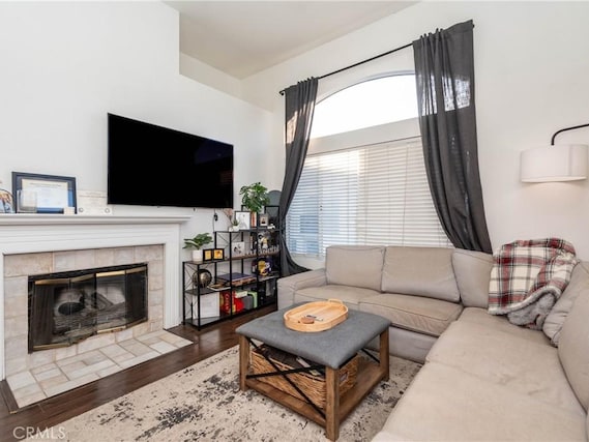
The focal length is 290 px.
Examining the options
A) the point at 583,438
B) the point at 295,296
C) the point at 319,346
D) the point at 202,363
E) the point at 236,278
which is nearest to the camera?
the point at 583,438

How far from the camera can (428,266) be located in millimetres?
2539

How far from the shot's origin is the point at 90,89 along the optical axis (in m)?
2.52

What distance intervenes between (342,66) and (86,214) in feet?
10.3

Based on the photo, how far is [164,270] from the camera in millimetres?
2971

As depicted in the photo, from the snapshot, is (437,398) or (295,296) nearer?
(437,398)

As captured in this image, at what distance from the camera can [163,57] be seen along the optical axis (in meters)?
3.04

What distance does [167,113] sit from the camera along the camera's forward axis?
10.1 ft

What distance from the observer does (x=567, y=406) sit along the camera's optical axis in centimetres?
103

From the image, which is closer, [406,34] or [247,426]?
[247,426]

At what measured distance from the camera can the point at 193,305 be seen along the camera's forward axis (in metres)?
3.12

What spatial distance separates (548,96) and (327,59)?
236 centimetres

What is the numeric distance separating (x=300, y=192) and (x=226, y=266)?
54.4 inches

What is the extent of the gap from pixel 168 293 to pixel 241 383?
1506 millimetres

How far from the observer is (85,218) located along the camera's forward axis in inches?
90.5

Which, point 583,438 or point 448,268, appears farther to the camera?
point 448,268

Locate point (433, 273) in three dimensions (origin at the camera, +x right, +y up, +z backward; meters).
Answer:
(1.20, -0.46, -2.48)

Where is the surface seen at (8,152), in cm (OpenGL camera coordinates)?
(-206, 49, -212)

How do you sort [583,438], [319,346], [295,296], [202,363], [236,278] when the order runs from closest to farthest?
1. [583,438]
2. [319,346]
3. [202,363]
4. [295,296]
5. [236,278]

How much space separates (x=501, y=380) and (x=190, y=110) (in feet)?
11.4

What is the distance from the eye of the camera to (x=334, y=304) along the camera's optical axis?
209 cm

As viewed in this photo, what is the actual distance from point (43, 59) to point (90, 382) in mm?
2426

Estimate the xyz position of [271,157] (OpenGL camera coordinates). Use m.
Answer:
(-0.33, 0.92, -4.23)
